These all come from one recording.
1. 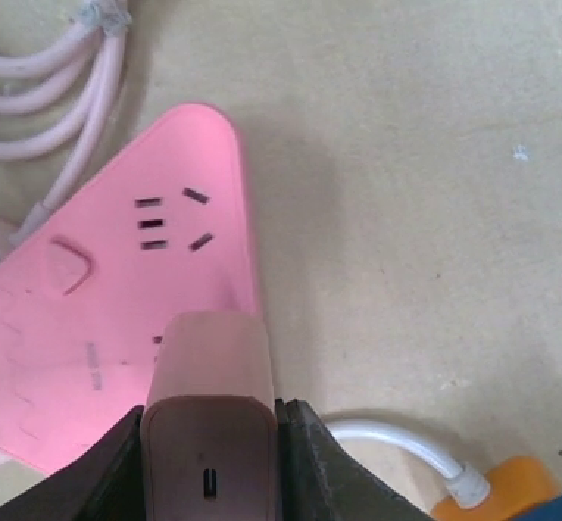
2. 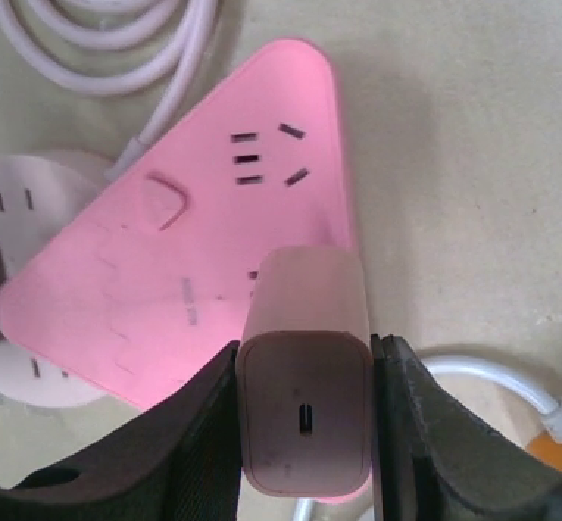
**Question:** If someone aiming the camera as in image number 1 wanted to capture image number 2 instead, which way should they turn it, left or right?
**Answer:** Left.

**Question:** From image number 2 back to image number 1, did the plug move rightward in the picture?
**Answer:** No.

